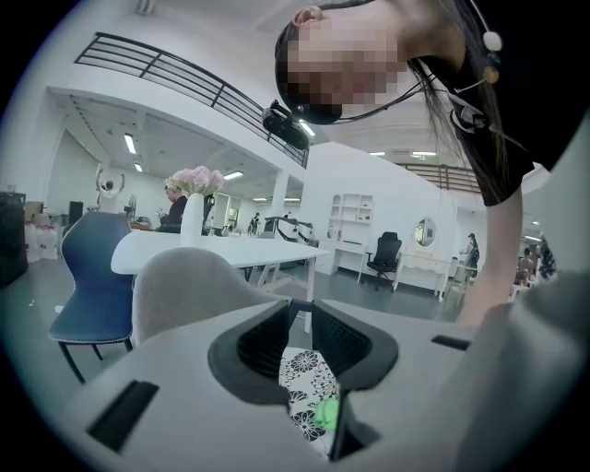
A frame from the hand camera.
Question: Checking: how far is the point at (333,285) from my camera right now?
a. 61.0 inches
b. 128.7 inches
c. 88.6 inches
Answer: c

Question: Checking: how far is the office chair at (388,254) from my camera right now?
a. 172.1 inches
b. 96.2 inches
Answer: b

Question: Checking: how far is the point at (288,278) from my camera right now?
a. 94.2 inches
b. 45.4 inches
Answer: b

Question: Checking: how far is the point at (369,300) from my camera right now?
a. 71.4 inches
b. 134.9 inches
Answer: a

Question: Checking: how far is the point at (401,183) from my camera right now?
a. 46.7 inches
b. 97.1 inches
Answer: b

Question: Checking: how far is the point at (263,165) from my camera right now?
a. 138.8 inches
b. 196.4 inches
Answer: a

